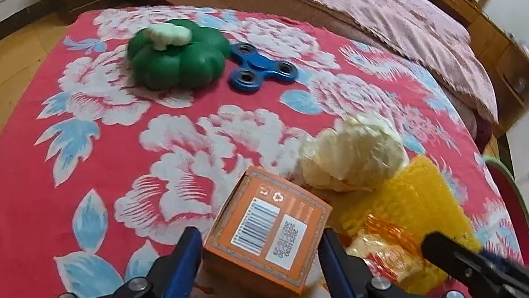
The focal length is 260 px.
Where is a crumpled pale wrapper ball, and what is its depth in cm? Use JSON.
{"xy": [353, 157], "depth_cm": 14.5}
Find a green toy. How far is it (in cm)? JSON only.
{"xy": [175, 60], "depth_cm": 18.7}
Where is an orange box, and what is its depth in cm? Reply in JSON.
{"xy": [268, 230], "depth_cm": 10.4}
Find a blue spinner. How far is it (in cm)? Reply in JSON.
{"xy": [259, 73], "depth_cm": 23.1}
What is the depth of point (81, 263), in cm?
11.5
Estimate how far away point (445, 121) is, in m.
0.31
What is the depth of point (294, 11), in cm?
75.4
